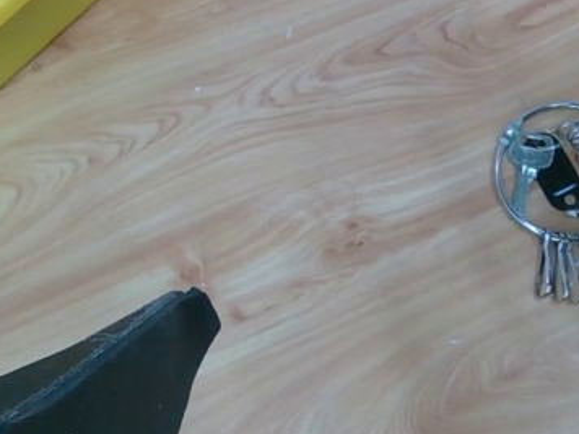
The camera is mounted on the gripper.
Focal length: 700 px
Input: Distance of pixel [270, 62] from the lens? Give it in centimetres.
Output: 43 cm
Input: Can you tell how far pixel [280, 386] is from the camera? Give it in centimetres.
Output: 37 cm
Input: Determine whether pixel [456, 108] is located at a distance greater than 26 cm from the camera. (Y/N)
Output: Y
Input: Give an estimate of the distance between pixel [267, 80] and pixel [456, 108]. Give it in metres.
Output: 0.11 m
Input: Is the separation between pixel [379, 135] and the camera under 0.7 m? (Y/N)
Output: Y
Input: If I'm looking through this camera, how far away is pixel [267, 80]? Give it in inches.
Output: 17 in
